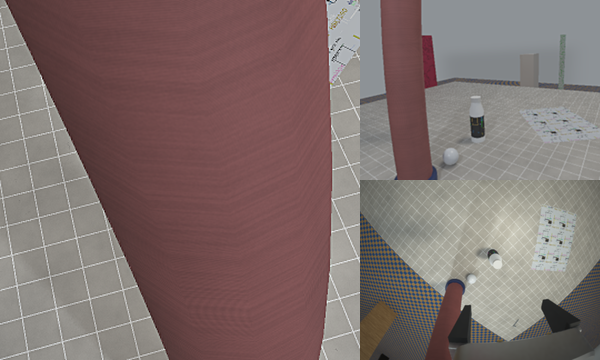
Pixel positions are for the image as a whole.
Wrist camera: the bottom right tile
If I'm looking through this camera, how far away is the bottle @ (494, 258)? 44.6 centimetres
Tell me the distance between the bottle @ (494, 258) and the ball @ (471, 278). 15.6 centimetres
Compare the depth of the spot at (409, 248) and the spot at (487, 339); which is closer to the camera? the spot at (409, 248)
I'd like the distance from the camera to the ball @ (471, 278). 55.7 centimetres
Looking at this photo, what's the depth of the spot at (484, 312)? 67.4 centimetres
